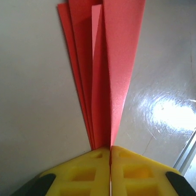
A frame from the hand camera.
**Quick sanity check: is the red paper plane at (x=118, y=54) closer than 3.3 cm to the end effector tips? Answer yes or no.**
no

